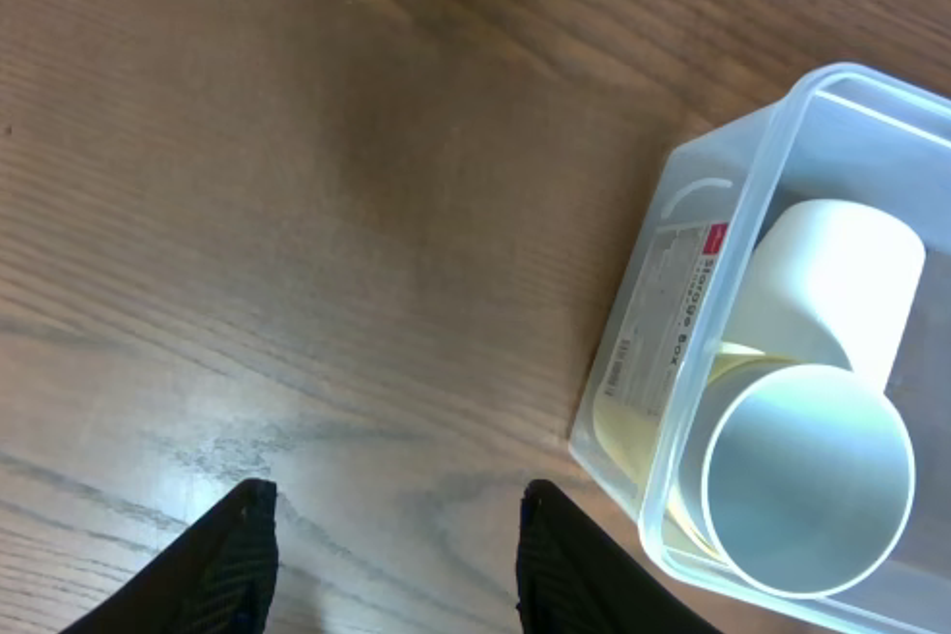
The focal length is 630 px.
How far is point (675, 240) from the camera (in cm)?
26.4
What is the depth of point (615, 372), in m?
0.279
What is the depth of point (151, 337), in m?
0.285
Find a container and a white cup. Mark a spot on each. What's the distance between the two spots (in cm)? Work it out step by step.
Container: pixel (861, 142), depth ≈ 23.6 cm
White cup: pixel (797, 466), depth ≈ 22.1 cm
Gap in the image plane ≈ 12.4 cm
Depth gap = 23.6 - 22.1 = 1.5 cm
Straight-line distance = √(gap in the image plane² + depth gap²) = √(12.4² + 1.5²) = 12.5 cm
